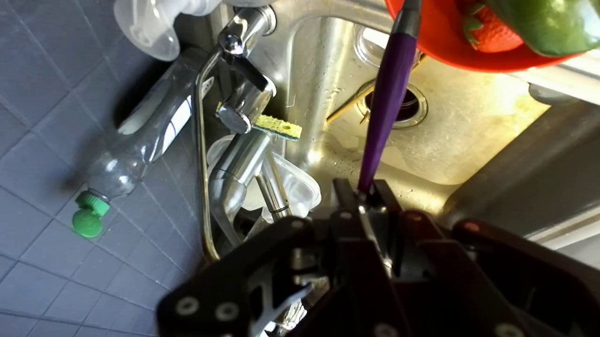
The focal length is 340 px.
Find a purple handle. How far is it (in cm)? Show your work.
Position in the image: (386, 93)
Edges: (373, 91), (403, 100)
Apparent size = √((403 − 373)² + (100 − 91)²) = 31 px
Physical size ≈ 1.3 cm
Depth = focal length × physical size ÷ apparent size = 340 × 1.3 ÷ 31 = 14.3 cm
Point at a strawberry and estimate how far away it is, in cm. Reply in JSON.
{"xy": [494, 35], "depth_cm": 22.2}
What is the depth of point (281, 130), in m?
0.436
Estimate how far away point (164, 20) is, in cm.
16.6
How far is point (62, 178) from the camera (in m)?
0.356
